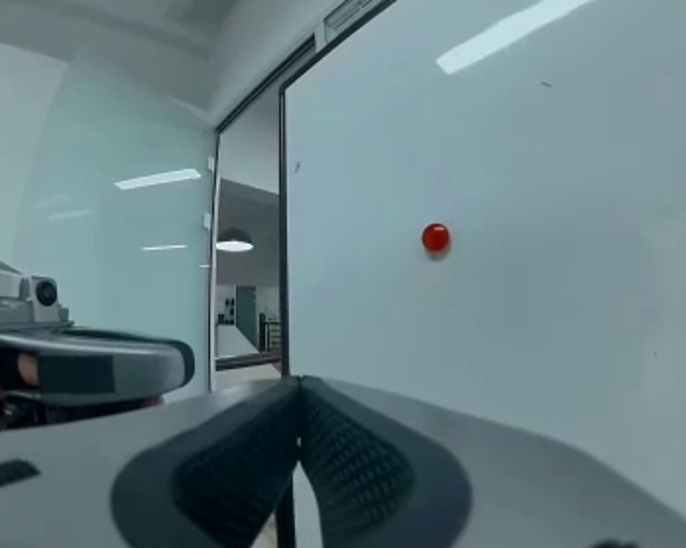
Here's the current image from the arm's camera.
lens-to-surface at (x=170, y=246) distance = 125.1 cm
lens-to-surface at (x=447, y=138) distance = 30.6 cm
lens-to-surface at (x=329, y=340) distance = 41.6 cm
